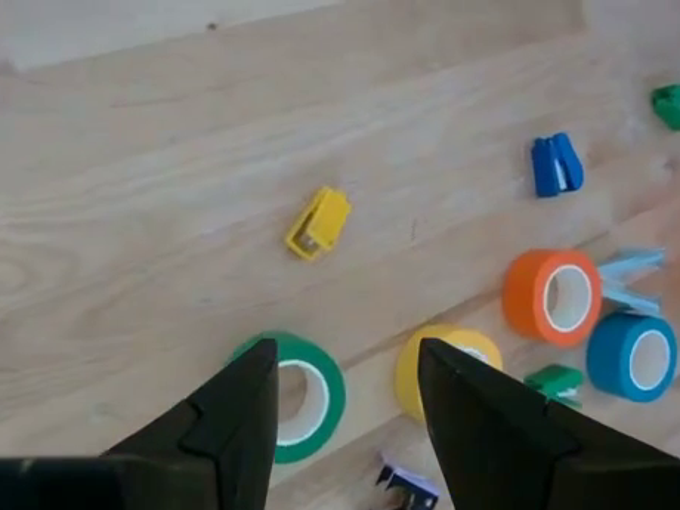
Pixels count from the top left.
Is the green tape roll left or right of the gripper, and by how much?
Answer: left 8 millimetres
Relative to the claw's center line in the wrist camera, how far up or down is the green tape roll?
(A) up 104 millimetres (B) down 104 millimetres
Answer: (B)
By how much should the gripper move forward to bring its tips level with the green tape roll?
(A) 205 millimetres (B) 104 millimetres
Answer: (B)
